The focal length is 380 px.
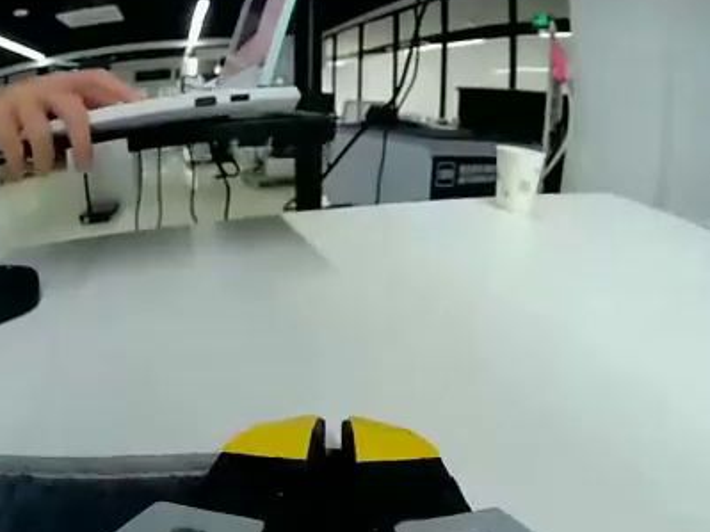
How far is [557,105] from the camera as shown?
2.04 meters

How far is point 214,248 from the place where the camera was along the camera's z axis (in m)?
0.31

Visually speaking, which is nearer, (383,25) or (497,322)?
(497,322)

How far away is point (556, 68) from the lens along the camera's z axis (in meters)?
1.94

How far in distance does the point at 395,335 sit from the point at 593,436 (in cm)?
12.0

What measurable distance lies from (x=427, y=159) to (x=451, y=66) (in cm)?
246.7

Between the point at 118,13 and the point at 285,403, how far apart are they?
17.824 feet

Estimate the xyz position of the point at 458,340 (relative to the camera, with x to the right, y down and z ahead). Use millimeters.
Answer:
(58, 42, 205)

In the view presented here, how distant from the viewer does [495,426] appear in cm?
14.3

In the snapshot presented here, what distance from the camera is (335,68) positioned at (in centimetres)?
522.4

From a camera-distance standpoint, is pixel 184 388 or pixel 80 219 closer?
pixel 184 388

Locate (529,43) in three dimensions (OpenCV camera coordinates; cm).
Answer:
(166.8, -200.7, 277.0)

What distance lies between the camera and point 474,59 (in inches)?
133.07

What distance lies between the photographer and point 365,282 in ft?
0.88

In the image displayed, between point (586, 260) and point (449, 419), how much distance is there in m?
0.28

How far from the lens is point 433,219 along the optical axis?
43.3cm

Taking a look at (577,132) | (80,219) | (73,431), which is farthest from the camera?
(80,219)

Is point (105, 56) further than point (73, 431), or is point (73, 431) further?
point (105, 56)

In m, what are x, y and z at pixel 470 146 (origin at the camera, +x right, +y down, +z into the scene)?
(0.682, -0.681, 2.043)

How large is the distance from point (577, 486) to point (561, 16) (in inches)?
142.67

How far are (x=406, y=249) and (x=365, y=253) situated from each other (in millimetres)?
39

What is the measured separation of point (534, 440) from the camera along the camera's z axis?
0.13m

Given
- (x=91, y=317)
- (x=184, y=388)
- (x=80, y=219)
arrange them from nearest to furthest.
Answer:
(x=184, y=388)
(x=91, y=317)
(x=80, y=219)
